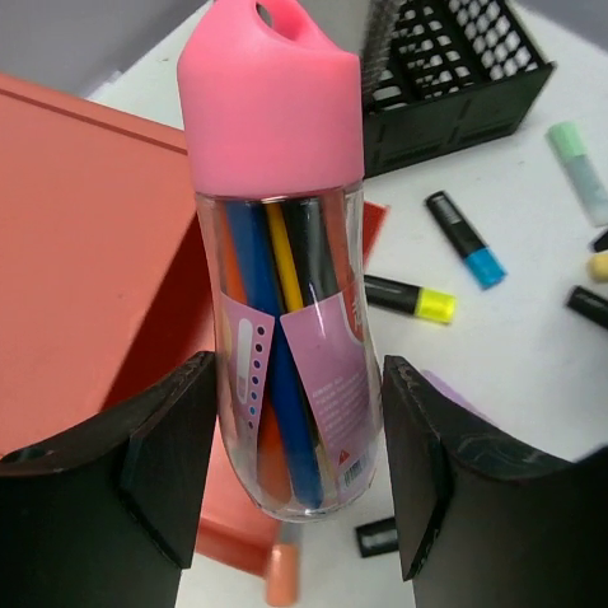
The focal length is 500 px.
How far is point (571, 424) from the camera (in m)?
0.436
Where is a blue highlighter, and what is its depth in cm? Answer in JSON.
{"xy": [482, 263], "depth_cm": 46.5}
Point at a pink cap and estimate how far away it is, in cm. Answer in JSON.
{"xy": [270, 92], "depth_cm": 9.9}
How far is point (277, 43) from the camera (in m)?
0.098
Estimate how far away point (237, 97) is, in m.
0.100
